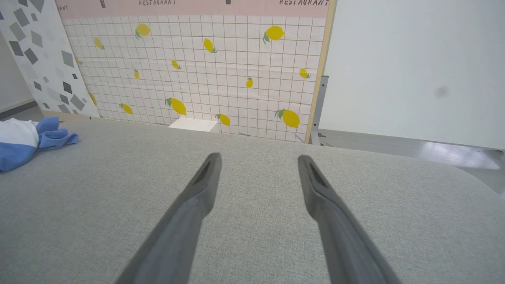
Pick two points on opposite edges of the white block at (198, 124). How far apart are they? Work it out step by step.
Physical span: about 23.4 cm
Opposite edges: (174, 122), (218, 127)
Apparent span = sqrt((218 - 174)^2 + (127 - 122)^2) = 44 px
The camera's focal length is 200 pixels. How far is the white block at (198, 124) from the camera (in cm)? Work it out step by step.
Depth = focal length * physical span / apparent span = 200 * 23.4 / 44 = 106.4 cm
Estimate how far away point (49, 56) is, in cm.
104.9
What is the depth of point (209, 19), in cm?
78.8
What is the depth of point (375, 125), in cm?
103.9
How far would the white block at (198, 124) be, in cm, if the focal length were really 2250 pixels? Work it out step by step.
Depth = focal length * physical span / apparent span = 2250 * 23.4 / 44 = 1196.6 cm
